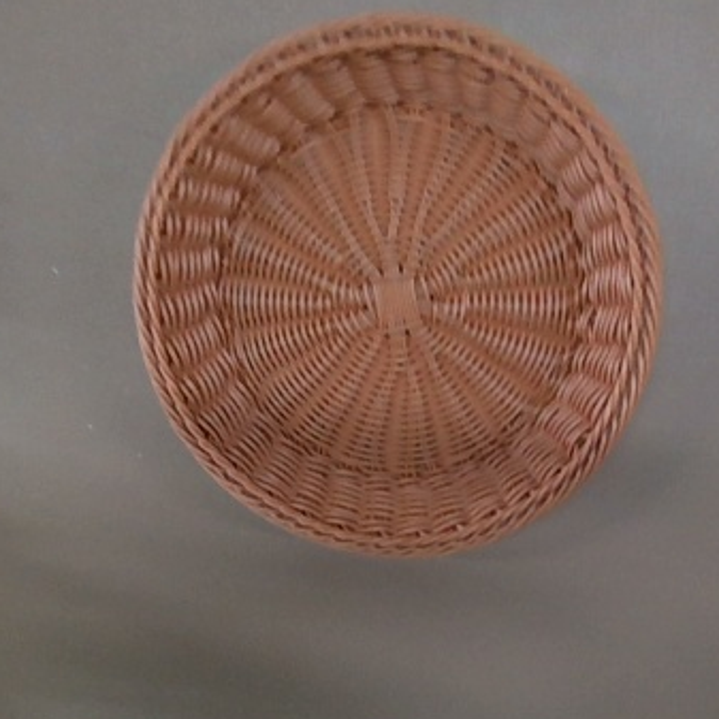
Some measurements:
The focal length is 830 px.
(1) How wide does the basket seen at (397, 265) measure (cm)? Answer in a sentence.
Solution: Side to side, the width of the basket seen at (397, 265) is about 28.9cm.
